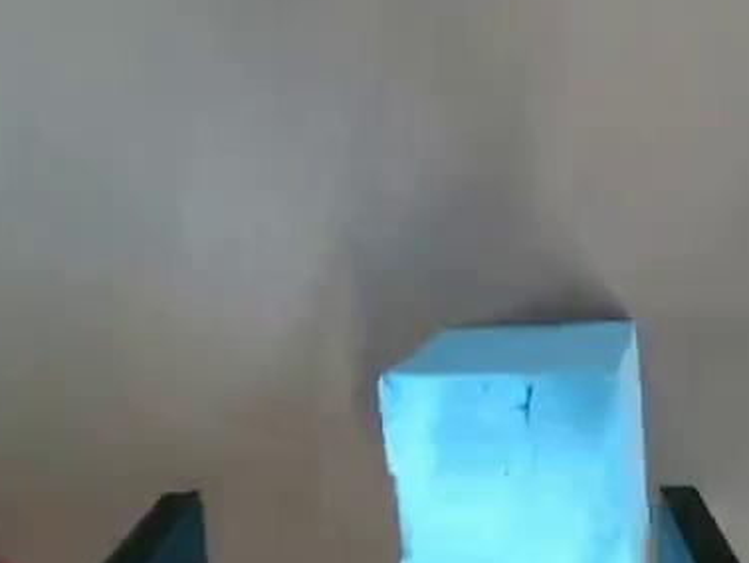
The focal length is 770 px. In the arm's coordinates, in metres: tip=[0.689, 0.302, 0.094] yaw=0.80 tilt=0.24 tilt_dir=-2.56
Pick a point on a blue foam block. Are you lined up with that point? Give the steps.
Blue foam block: at (518, 470)
Going straight down, the gripper lands at: (474, 444)
Error right in the image ~ 0.010 m
Error up in the image ~ -0.006 m
Image right, in the arm's axes = (cos(yaw), sin(yaw)) = (cos(0.80), sin(0.80)) = (0.697, 0.717)
Image up, in the arm's axes = (-sin(yaw), cos(yaw)) = (-0.717, 0.697)
Move = error right * image right + error up * image up = 0.010 * (0.697, 0.717) + (-0.006) * (-0.717, 0.697) = (0.011, 0.003) m
New position = tip + move = (0.689, 0.302) + (0.011, 0.003) = (0.700, 0.305) m
Length of the move = sqrt(0.011**2 + 0.003**2) = 0.011 m
Lined up (within 0.02 m)? 0.011 < 0.02, so yes
